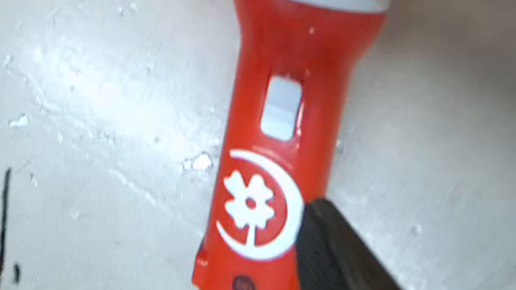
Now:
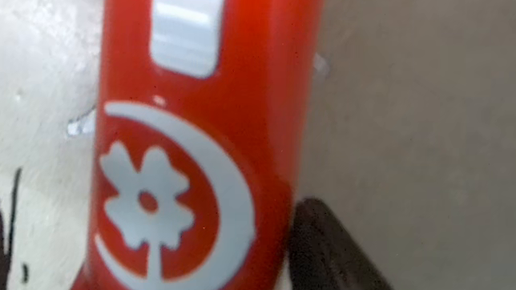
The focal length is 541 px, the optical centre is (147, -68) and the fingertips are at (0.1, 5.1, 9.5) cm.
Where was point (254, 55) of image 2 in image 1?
[310, 134]
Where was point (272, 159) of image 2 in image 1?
[314, 186]
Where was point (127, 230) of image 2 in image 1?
[237, 218]
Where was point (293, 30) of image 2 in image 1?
[330, 125]
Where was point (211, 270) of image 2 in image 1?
[280, 241]
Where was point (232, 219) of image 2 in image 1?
[293, 215]
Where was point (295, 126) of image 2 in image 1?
[326, 173]
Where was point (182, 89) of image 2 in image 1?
[274, 146]
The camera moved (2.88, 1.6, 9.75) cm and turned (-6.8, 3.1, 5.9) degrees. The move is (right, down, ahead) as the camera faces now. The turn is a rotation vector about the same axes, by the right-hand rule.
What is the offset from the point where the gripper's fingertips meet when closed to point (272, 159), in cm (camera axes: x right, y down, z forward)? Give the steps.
Match in image 1: (314, 186)
Lens distortion: small, but non-square pixels can throw off triangulation
Estimated depth ≈ 8.2 cm
Right of the camera ≈ 1.9 cm
Down from the camera ≈ 3.2 cm
Offset = (right, down, depth) - fingertips = (1.9, 3.2, 8.2) - (0.1, 5.1, 9.5) = (1.8, -1.9, -1.3) cm
If I closed now, would that point be between the fingertips? no
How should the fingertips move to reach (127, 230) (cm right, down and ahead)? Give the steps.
Match in image 1: (237, 218)
Lens distortion: small, but non-square pixels can throw off triangulation
Estimated depth ≈ 8.7 cm
Right of the camera ≈ -0.3 cm
Down from the camera ≈ 4.4 cm
Offset = (right, down, depth) - fingertips = (-0.3, 4.4, 8.7) - (0.1, 5.1, 9.5) = (-0.4, -0.7, -0.8) cm
If I closed now, would that point be between the fingertips? yes
